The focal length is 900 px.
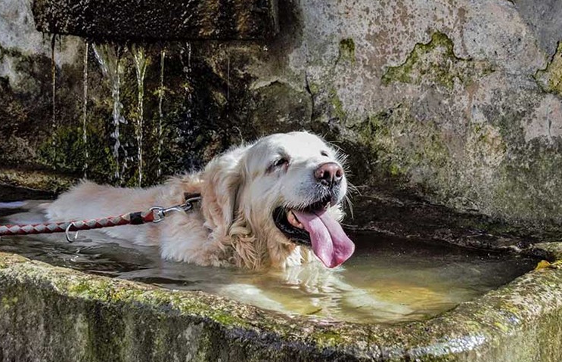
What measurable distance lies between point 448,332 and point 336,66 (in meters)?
2.70

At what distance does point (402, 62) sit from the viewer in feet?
17.1

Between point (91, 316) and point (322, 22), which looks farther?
point (322, 22)

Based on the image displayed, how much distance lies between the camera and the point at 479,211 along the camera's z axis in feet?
16.7

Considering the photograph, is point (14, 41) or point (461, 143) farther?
point (14, 41)

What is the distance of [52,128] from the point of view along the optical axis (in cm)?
614

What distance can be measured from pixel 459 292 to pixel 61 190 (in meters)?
3.11

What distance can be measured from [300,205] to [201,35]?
4.64 ft

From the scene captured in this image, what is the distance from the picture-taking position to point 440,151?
5.20 metres

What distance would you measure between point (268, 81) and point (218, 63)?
354mm

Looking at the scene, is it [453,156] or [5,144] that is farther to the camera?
[5,144]

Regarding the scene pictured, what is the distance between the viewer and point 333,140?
544 cm

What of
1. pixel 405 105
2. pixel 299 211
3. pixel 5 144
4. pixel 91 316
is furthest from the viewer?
pixel 5 144

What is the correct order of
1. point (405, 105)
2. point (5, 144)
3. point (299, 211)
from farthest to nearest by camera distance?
point (5, 144)
point (405, 105)
point (299, 211)

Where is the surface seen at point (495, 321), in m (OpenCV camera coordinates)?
(0.74, 0.48, 3.12)

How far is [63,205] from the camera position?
17.5 ft

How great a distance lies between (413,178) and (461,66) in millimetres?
709

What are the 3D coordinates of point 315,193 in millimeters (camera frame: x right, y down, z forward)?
(162, 61, 4309)

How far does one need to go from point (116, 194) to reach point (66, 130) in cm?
112

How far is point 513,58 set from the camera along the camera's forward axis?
492 centimetres

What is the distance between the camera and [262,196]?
4.52 meters

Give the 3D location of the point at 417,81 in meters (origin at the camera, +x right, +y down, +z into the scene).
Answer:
(0.78, -0.57, 5.19)

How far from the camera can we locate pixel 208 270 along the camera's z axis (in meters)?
4.50
